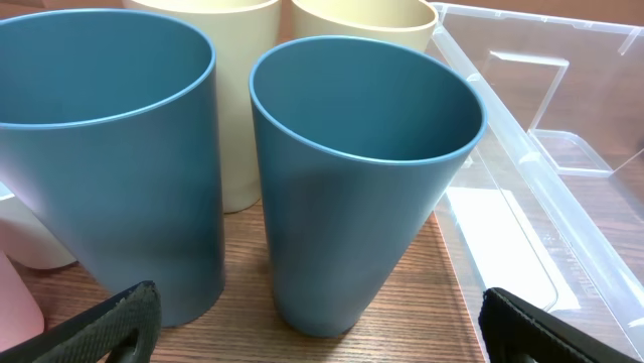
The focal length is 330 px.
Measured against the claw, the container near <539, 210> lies right.
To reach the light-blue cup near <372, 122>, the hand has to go right.
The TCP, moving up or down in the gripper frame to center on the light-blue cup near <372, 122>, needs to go 23 millimetres up.
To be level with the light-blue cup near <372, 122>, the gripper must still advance 105 millimetres.
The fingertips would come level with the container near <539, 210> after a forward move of 73 millimetres.
